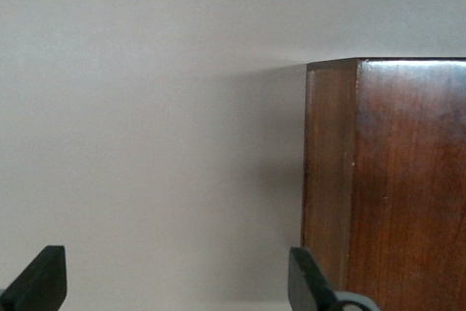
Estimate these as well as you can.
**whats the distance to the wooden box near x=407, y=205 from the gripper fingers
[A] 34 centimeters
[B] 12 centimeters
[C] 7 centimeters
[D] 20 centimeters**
A

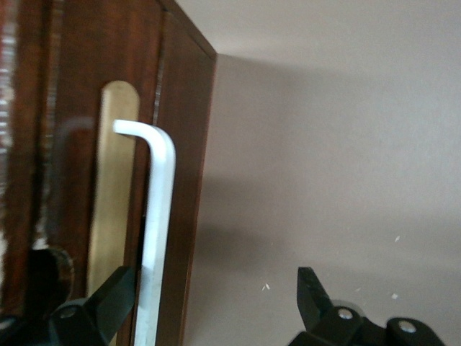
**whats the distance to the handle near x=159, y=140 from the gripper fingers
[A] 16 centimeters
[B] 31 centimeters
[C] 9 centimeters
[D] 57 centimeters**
C

